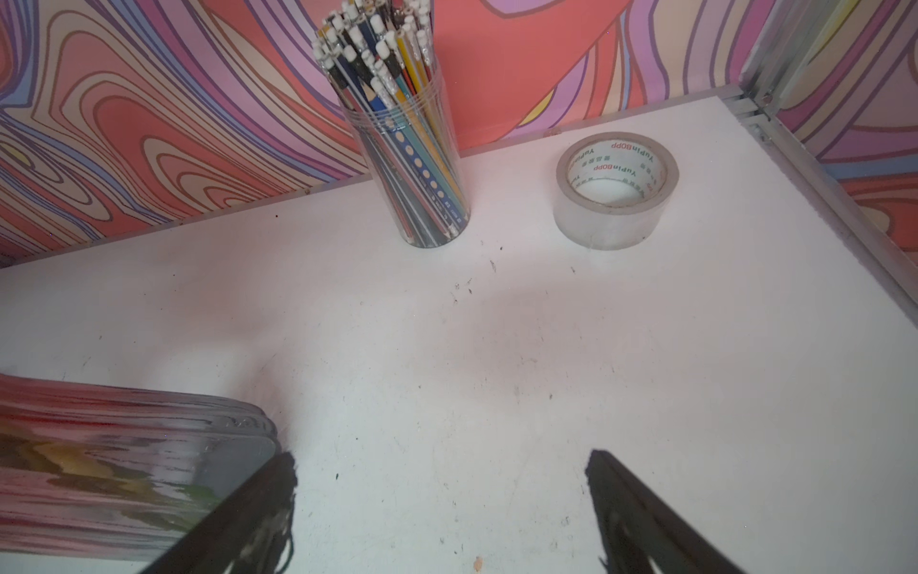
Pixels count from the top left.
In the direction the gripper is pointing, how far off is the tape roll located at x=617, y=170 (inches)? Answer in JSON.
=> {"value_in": 11.1}
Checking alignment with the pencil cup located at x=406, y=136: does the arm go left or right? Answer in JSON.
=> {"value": "left"}
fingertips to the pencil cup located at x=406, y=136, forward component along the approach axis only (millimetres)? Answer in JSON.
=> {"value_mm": 210}
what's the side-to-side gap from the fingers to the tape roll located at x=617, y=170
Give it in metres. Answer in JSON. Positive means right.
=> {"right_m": 0.175}
